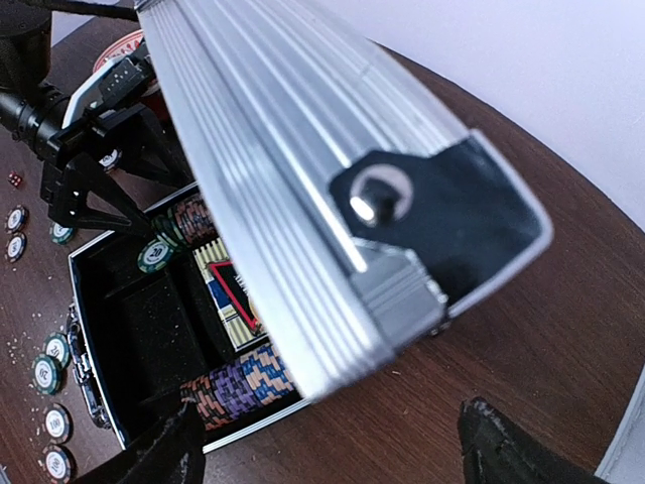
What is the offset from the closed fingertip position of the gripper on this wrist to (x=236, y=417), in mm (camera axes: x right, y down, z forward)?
(-64, 67, 114)

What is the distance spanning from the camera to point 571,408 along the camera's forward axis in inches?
8.72

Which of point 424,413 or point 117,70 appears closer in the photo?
point 117,70

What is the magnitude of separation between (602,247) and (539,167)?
0.114 m

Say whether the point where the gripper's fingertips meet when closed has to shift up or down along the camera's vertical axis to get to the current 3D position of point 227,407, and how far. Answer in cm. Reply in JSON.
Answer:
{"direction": "down", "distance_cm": 5.6}

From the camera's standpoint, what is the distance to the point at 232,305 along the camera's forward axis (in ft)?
0.795

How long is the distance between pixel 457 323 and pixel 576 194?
0.218 m

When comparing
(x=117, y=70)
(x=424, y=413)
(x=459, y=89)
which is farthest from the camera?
(x=459, y=89)

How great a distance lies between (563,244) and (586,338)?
0.315ft

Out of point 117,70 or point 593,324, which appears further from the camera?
point 593,324

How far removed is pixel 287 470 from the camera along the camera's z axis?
0.216 metres

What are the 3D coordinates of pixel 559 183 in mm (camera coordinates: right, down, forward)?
(260, -64, 318)

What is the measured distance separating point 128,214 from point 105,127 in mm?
72

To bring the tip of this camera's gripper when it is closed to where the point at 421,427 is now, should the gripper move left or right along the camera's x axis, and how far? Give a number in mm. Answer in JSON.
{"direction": "right", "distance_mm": 70}

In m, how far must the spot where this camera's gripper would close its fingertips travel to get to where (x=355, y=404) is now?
0.162

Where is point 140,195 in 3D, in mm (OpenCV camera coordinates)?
(-195, -47, 319)

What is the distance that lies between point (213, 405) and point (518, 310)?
25.4 centimetres

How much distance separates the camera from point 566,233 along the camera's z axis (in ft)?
0.957

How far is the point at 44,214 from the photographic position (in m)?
0.315

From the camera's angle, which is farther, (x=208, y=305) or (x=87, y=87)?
(x=208, y=305)

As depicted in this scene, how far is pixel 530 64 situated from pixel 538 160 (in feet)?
0.362

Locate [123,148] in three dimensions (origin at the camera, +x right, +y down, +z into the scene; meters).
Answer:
(-0.188, -0.084, 0.270)

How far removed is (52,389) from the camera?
228 mm

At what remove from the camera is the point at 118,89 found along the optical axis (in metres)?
0.188

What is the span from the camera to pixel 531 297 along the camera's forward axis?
0.266 meters

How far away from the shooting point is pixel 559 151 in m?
0.341

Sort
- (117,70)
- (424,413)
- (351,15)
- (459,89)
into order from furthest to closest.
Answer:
(351,15) → (459,89) → (424,413) → (117,70)
